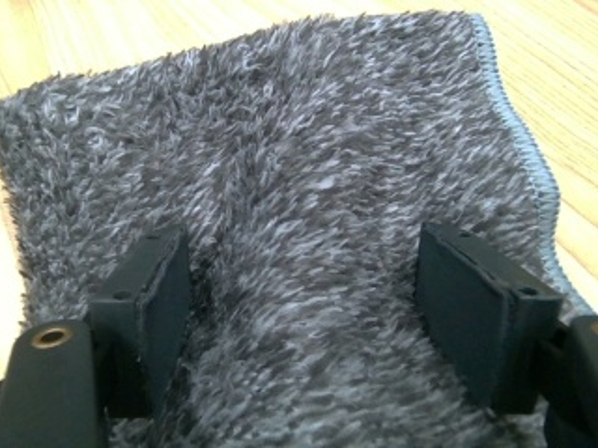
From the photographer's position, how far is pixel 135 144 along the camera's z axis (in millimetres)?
113

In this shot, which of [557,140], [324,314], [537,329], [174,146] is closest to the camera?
[537,329]

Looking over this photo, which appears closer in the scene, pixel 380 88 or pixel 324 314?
pixel 324 314

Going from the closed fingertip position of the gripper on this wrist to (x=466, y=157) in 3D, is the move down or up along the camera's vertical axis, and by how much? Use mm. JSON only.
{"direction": "up", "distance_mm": 25}

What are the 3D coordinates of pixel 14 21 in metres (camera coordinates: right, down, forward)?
(-0.117, -0.083, 0.157)

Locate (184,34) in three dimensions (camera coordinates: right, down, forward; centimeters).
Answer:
(-4.6, -7.5, 15.8)

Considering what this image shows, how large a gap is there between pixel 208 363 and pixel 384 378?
3.6 centimetres

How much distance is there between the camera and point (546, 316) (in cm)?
6.6

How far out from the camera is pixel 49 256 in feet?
0.303

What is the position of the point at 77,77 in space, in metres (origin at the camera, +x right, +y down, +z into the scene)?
(-0.073, -0.049, 0.129)

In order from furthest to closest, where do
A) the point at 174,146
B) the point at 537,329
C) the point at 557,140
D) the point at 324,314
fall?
the point at 557,140
the point at 174,146
the point at 324,314
the point at 537,329

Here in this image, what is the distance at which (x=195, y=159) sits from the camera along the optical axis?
0.368ft

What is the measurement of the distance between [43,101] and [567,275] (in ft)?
0.510

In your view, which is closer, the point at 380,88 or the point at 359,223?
the point at 359,223

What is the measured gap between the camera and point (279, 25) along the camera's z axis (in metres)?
0.147

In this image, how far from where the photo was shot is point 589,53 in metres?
0.164

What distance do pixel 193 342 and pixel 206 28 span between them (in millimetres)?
128

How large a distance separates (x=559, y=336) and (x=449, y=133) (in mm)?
70

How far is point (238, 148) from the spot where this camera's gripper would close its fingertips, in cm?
3.3

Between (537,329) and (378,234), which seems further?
(378,234)

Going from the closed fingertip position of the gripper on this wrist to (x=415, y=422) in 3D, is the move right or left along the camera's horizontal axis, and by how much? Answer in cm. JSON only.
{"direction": "right", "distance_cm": 2.2}

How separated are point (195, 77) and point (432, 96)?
3.03 inches

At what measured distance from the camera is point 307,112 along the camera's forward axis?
0.124 meters

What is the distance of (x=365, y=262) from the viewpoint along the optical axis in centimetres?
9.8

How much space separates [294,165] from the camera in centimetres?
11.1

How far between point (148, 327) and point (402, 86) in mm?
111

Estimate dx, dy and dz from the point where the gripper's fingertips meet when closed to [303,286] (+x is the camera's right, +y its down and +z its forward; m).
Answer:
(0.001, 0.008, -0.021)
